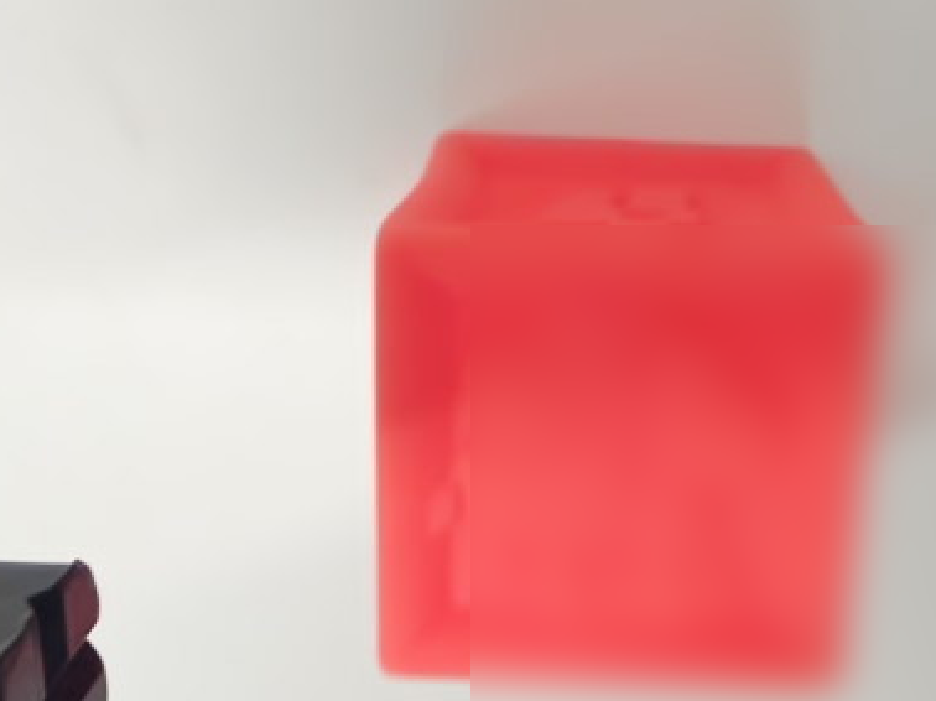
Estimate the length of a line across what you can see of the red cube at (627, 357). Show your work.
True span ≈ 7.3 cm
Opposite edges: (622, 673), (632, 143)
Span in the image = √((632 - 622)² + (673 - 143)²) = 530 px
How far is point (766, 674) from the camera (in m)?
0.15
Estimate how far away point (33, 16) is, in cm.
17.6
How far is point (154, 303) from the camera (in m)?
0.19
